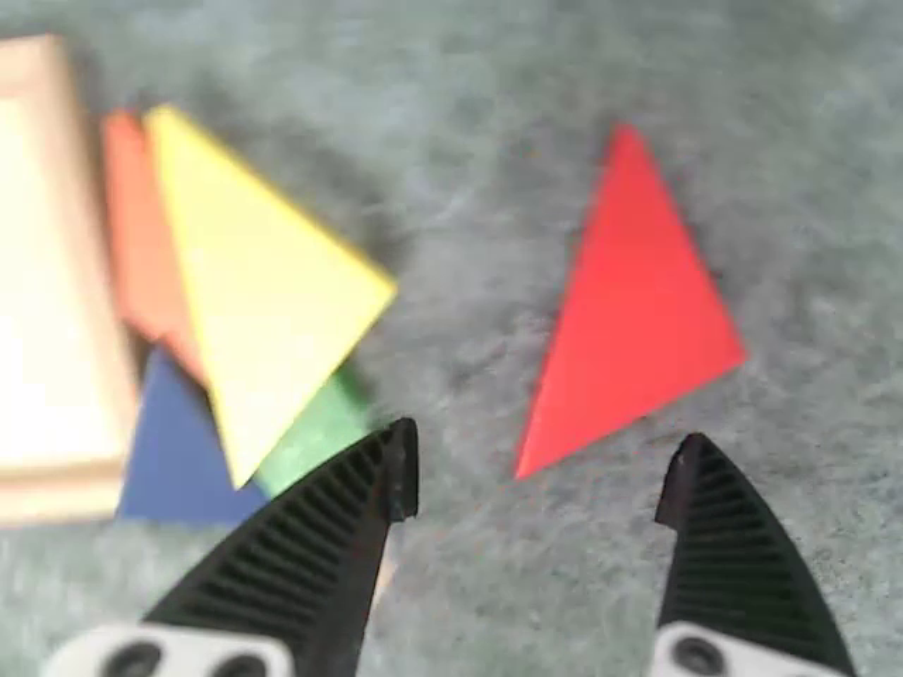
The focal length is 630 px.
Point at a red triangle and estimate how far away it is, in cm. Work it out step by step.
Pixel: (635, 302)
Edge pixels: (564, 299), (744, 353)
Apparent span = √((744 − 564)² + (353 − 299)²) = 188 px
True span ≈ 5.0 cm
Depth = focal length × true span ÷ apparent span = 630 × 5.0 ÷ 188 = 16.8 cm
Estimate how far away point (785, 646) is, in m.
0.076
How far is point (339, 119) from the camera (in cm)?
15.9
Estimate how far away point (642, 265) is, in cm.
16.2
